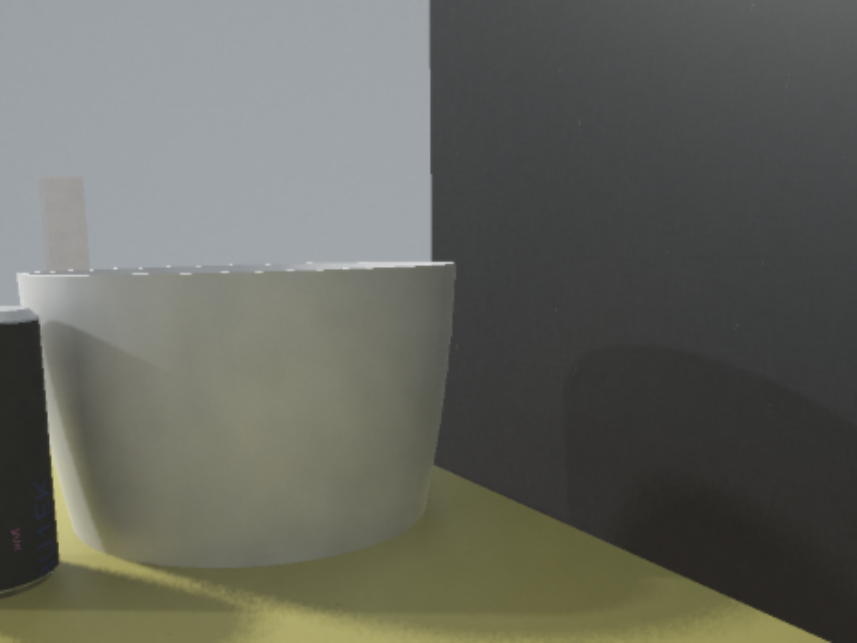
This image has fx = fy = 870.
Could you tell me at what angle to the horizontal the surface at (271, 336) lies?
85 deg
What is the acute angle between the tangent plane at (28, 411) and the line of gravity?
0 deg
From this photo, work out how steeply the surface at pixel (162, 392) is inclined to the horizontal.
84 deg
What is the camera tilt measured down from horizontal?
5 deg
